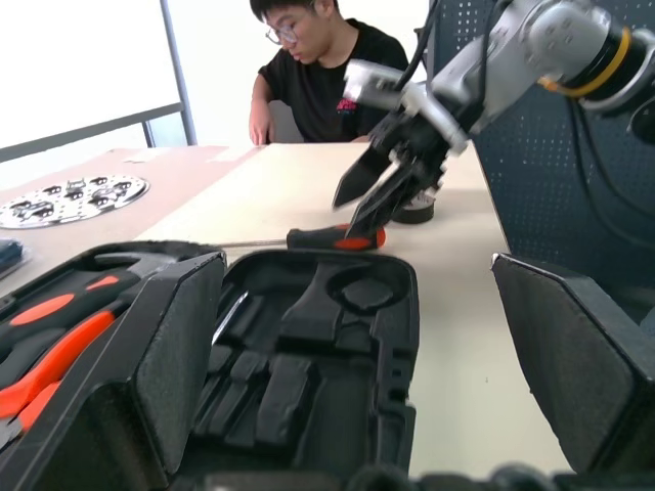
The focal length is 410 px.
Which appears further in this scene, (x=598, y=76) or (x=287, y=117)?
(x=287, y=117)

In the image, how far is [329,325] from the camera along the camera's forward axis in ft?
0.805

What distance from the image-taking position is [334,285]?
286 millimetres

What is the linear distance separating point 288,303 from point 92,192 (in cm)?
45.3

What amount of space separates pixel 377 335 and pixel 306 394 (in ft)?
0.175

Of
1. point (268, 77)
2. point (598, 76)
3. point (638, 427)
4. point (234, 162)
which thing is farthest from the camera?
point (268, 77)

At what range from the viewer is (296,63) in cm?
98.4

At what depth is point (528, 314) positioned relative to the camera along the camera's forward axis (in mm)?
86

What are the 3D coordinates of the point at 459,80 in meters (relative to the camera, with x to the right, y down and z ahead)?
(0.099, -0.124, 0.299)

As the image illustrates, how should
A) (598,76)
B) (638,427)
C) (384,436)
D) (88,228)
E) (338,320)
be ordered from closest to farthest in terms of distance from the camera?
(638,427)
(384,436)
(338,320)
(598,76)
(88,228)

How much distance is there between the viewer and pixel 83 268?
335 millimetres

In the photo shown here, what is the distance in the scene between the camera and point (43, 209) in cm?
53.7

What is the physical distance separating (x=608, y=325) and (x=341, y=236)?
293 millimetres

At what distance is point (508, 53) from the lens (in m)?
0.289

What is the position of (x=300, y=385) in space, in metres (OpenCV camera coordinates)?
(-0.013, 0.070, 0.204)

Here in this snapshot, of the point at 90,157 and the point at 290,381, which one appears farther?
the point at 90,157

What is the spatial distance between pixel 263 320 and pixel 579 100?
32.2cm

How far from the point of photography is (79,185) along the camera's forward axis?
2.031 ft

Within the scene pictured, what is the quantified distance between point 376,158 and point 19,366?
0.948 feet

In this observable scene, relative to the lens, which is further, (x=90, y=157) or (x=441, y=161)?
(x=90, y=157)

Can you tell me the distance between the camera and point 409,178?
31.9cm

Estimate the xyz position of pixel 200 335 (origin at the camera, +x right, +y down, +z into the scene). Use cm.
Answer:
(-2.6, 1.8, 8.4)

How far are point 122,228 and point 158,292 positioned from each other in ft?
1.480
